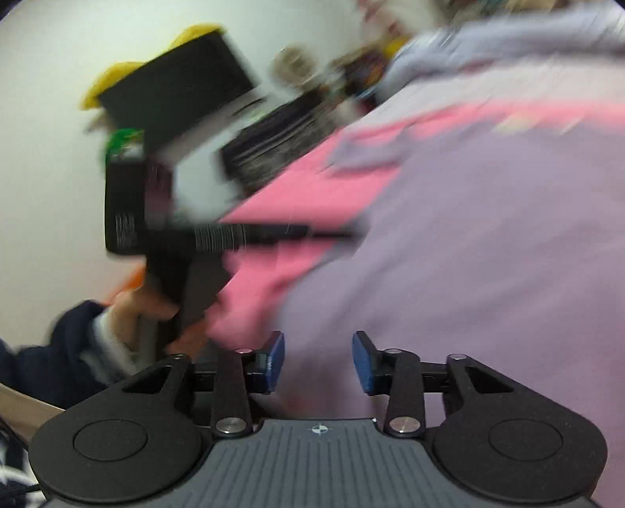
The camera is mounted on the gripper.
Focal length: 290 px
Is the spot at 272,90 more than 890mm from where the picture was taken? Yes
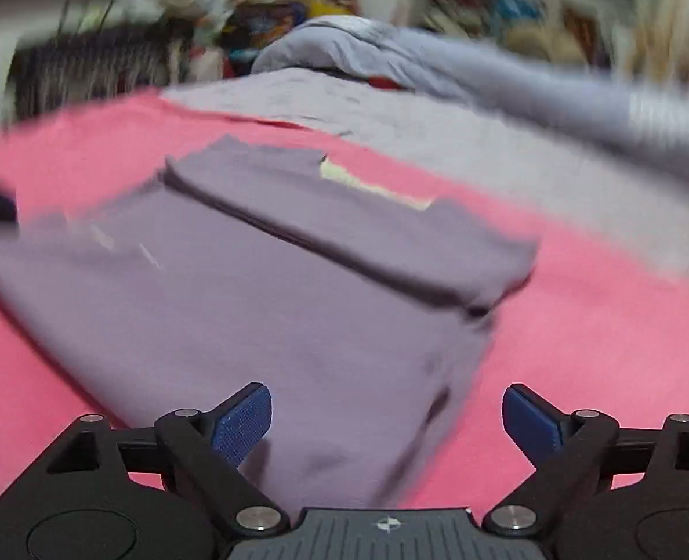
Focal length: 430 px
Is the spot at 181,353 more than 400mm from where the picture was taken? No
